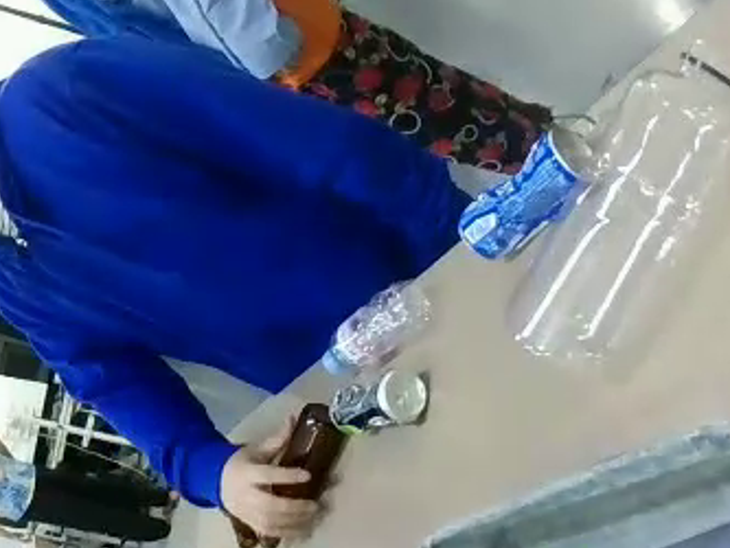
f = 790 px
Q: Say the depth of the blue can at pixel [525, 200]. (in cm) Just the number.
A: 59.3
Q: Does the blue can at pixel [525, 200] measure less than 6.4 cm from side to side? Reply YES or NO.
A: YES.
